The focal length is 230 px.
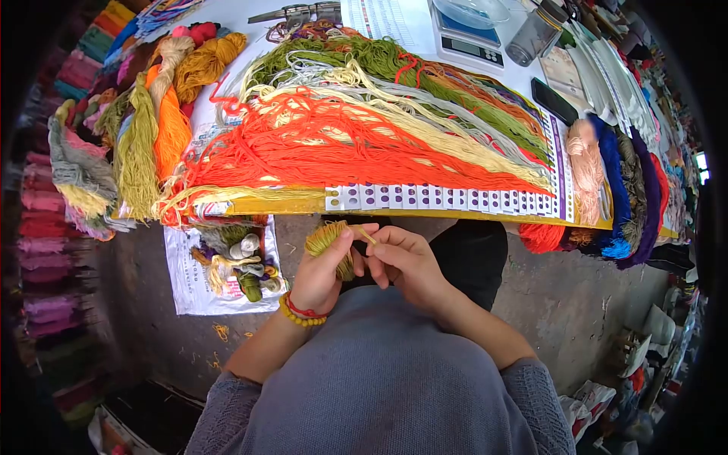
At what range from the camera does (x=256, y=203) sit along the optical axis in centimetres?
35.0

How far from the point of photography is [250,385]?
23.1cm

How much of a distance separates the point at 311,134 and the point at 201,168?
0.22m

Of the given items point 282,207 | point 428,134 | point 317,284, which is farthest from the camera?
point 282,207

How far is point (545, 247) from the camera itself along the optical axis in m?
0.62

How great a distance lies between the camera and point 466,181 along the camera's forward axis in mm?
327

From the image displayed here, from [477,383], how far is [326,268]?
0.642 ft

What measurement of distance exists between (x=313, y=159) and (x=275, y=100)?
0.12 m

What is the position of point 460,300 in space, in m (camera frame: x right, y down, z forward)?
(0.127, 0.078, 0.258)

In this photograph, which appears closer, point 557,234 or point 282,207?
point 282,207

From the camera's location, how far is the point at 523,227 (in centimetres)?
64.5

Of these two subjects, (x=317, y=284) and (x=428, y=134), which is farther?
(x=428, y=134)

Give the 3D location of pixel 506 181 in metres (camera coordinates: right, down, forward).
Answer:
(0.252, -0.091, 0.324)

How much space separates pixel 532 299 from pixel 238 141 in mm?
1410

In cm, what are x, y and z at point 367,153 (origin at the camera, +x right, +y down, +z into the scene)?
(1.6, -11.6, 31.5)

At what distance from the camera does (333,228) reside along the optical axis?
0.27m

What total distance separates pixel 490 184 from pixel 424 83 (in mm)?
201

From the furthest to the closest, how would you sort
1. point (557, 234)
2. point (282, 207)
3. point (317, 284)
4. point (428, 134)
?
point (557, 234), point (282, 207), point (428, 134), point (317, 284)

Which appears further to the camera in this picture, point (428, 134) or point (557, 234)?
point (557, 234)

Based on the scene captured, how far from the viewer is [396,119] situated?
316 mm

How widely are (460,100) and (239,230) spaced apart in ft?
3.16

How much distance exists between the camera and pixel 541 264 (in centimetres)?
96.8

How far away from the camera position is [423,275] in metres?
0.24
